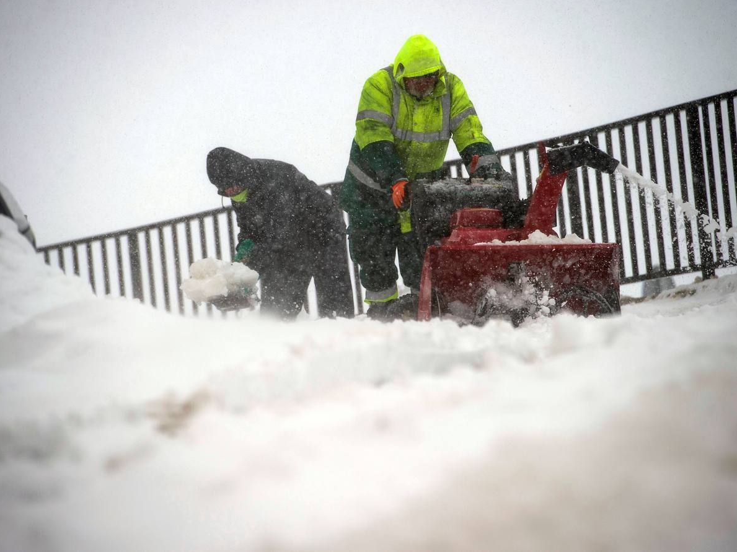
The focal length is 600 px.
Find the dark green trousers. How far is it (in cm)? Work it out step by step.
Position in the image: (383, 250)
Edge pixels: (354, 213), (414, 288)
Size in pixels = sqrt((414 - 354)^2 + (288 - 213)^2) = 96 px
True size: about 40.7 cm
Depth = focal length * true size / size in pixels = 600 * 40.7 / 96 = 254.4 cm
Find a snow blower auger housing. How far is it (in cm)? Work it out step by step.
Position in the image: (510, 247)
Edge pixels: (421, 245), (619, 250)
Size in pixels = sqrt((619 - 421)^2 + (250 - 245)^2) = 198 px
True size: about 67.4 cm
Depth = focal length * true size / size in pixels = 600 * 67.4 / 198 = 204.2 cm
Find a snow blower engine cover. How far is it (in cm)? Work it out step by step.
Position in the image: (458, 199)
Edge pixels: (411, 211), (528, 200)
Size in pixels = sqrt((528 - 411)^2 + (211 - 200)^2) = 118 px
True size: about 41.4 cm
Depth = focal length * true size / size in pixels = 600 * 41.4 / 118 = 210.5 cm
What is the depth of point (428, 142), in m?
2.486
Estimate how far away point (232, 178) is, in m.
2.746
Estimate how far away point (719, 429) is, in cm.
78.6
